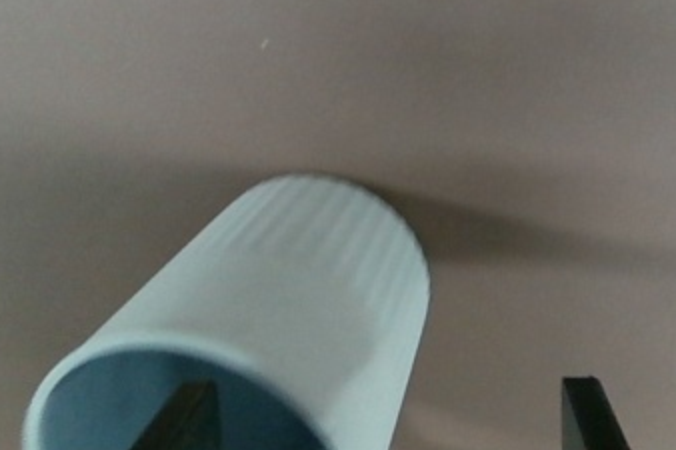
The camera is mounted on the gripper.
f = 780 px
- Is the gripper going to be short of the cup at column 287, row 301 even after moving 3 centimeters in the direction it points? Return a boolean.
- False
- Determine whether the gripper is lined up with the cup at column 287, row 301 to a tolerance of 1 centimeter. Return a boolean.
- False
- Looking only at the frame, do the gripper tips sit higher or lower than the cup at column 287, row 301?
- Lower
